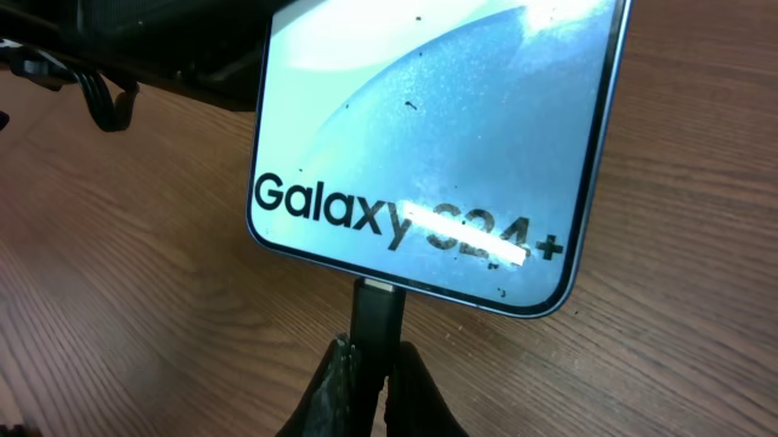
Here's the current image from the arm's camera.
Operator: For the phone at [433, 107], give the up-or-down offset from the gripper's boresight in the wrist image. No need to be exact.
Robot: up: 6 cm
Operator: I need to line up with the phone. How far sideways? No need to be exact.
Robot: right: 1 cm
